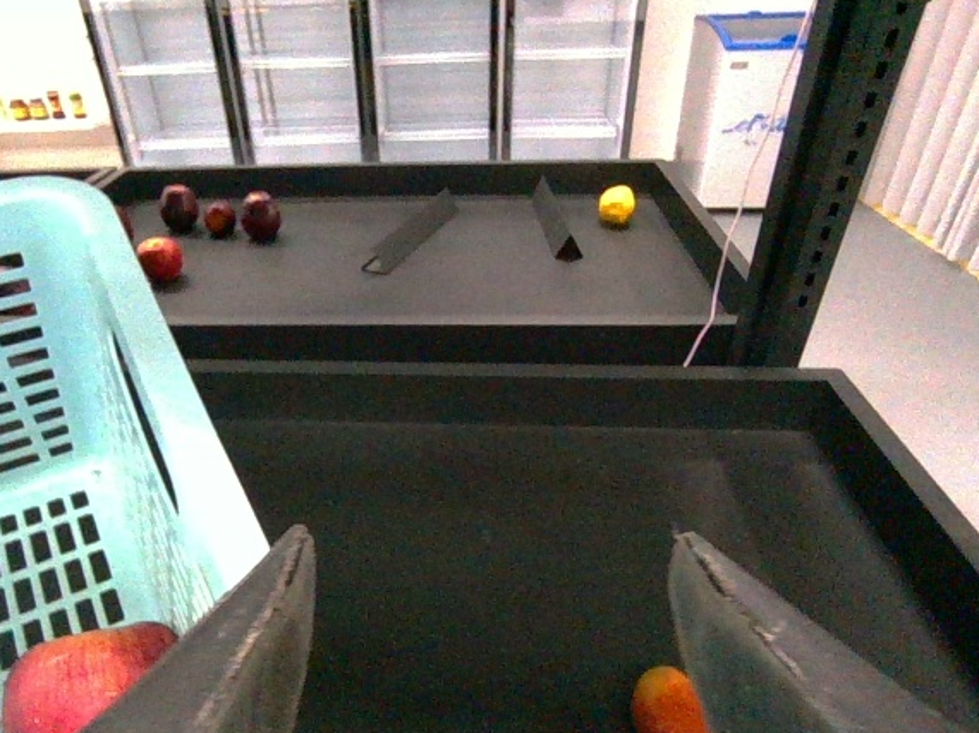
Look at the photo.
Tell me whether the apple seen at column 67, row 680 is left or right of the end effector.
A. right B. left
B.

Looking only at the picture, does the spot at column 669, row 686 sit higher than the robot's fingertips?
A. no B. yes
A.

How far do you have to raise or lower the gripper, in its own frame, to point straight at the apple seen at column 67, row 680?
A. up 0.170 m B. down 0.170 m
B.

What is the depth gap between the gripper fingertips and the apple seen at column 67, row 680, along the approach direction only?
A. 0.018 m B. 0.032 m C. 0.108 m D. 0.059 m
C.

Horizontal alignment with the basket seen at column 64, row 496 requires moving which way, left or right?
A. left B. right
A.

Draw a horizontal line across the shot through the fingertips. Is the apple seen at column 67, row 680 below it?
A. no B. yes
B.

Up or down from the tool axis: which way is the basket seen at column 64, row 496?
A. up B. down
B.

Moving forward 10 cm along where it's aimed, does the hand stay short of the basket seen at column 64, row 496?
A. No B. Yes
B.

